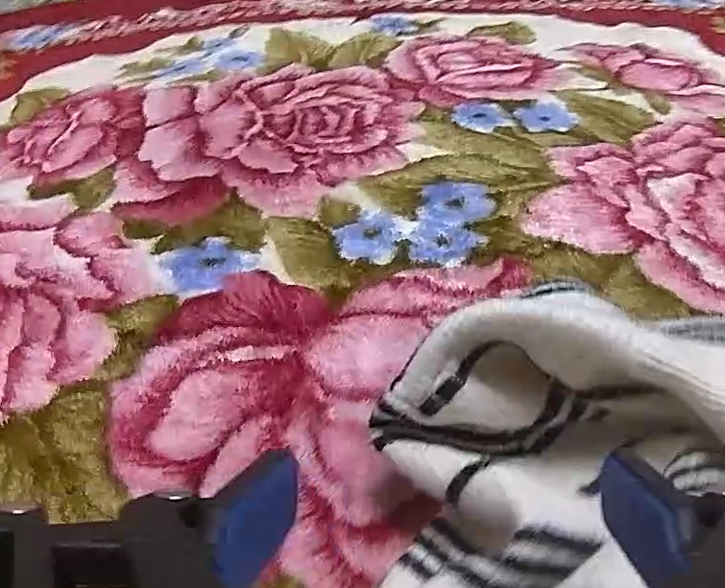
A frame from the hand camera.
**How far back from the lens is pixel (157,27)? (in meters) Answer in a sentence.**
Seen from the camera, pixel (157,27) lies at a depth of 0.853 meters.

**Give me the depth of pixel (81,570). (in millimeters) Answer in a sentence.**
The camera is separated from pixel (81,570) by 87 millimeters.

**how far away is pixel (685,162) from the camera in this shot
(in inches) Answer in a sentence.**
The distance from the camera to pixel (685,162) is 19.6 inches.

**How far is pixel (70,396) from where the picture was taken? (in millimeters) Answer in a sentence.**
Pixel (70,396) is at a depth of 338 millimeters.

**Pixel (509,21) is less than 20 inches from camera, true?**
Nope

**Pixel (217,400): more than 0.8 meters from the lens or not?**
Nope

